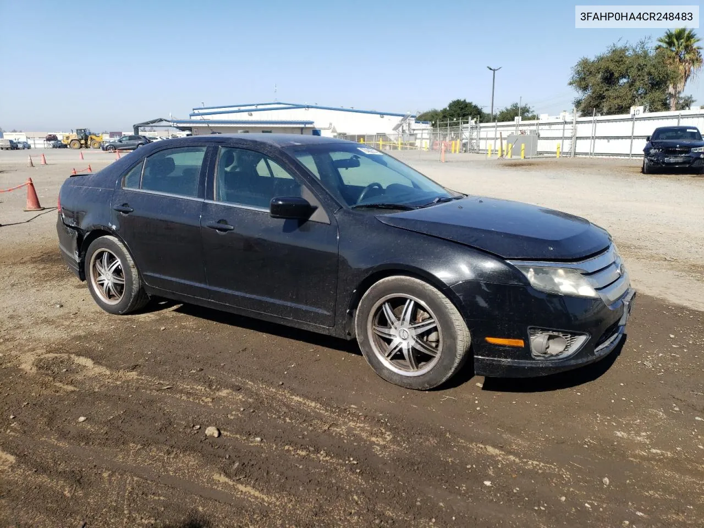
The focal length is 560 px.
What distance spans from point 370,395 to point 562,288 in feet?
4.52

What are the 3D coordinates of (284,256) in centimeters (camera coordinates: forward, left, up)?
(401, 48, 6)

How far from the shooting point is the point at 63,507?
2590mm

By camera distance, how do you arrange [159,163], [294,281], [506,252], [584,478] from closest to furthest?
[584,478], [506,252], [294,281], [159,163]

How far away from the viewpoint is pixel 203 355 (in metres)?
4.34

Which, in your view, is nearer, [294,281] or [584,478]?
[584,478]

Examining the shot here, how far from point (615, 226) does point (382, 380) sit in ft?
24.2

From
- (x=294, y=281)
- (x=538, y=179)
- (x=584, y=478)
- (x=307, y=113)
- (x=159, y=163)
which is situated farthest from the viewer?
(x=307, y=113)

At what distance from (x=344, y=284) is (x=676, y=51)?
2038 inches

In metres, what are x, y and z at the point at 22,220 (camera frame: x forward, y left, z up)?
(10.91, 6.42, 0.84)

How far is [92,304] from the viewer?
561 cm

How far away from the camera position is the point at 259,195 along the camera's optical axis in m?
4.26

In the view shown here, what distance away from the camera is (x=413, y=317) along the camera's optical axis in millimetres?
3635

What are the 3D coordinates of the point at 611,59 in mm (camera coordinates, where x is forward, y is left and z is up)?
(47781, -22171, 17479)

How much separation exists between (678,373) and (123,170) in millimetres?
4837

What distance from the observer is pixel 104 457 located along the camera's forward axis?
118 inches

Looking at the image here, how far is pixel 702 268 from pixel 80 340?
269 inches

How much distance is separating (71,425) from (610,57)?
53808 millimetres

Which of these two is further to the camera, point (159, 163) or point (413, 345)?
point (159, 163)

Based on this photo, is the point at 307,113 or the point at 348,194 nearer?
the point at 348,194

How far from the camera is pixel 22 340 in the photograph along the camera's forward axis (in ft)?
15.3

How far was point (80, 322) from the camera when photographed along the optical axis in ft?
16.7

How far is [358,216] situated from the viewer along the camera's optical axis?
384 centimetres
